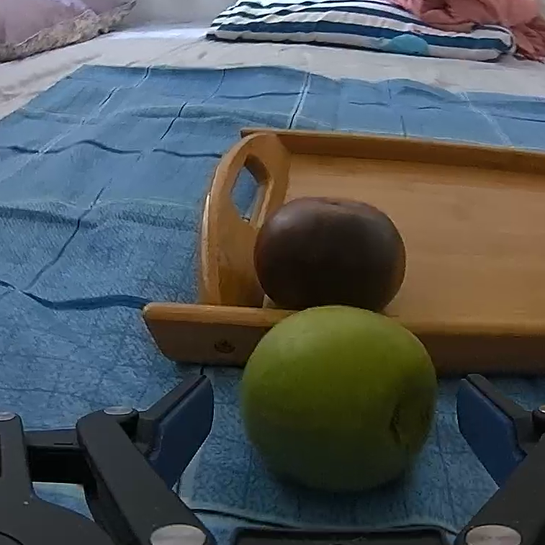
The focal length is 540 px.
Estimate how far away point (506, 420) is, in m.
0.11
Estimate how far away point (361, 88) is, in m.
0.65
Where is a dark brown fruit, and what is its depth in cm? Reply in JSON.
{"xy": [329, 255], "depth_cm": 20.9}
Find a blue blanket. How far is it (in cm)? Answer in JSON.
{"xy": [3, 260], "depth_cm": 26.8}
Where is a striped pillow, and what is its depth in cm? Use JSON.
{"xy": [356, 24], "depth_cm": 112.4}
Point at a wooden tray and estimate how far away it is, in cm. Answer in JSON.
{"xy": [522, 238], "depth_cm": 32.2}
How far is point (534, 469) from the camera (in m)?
0.08
